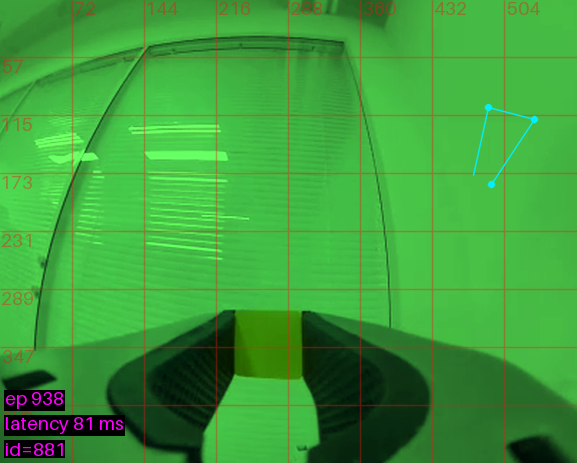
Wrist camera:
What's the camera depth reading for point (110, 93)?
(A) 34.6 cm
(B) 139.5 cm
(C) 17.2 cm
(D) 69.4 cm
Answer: (D) 69.4 cm
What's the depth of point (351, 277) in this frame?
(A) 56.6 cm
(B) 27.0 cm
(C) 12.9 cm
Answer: (A) 56.6 cm
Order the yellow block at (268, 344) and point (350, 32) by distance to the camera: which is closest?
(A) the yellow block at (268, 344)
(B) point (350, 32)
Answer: (A) the yellow block at (268, 344)
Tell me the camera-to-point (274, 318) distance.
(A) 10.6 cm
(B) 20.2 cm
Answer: (A) 10.6 cm
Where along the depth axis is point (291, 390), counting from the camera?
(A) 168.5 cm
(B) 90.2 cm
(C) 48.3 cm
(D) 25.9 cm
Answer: (C) 48.3 cm
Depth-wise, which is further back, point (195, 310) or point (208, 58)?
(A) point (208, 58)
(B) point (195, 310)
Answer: (A) point (208, 58)
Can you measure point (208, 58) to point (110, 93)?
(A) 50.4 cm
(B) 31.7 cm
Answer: (A) 50.4 cm
